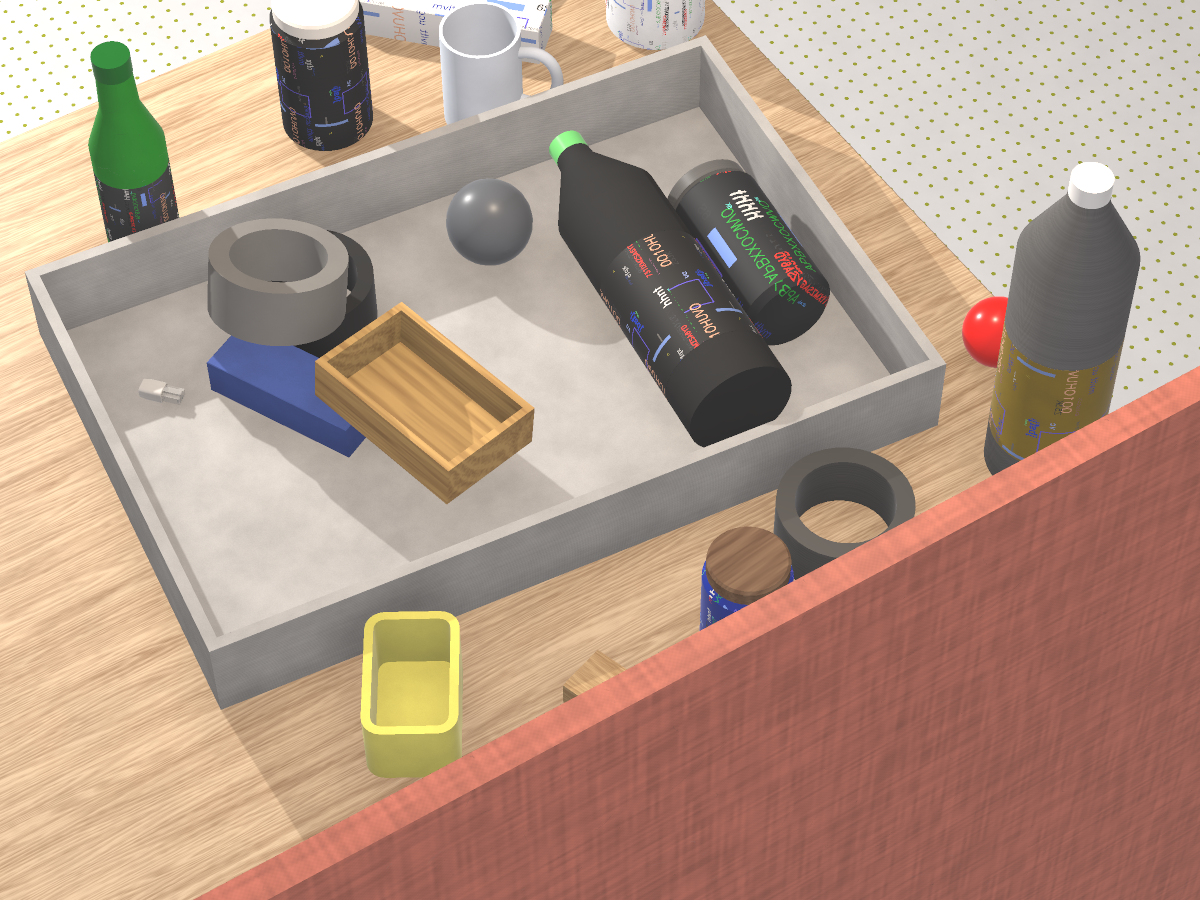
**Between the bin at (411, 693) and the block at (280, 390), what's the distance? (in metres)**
0.28

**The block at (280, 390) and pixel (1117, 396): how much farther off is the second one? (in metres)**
0.99

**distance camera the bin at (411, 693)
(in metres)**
2.09

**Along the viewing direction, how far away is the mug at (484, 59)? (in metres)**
2.37

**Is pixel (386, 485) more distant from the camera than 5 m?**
No

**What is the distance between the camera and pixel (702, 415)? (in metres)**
2.18

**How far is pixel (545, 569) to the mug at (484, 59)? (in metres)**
0.47

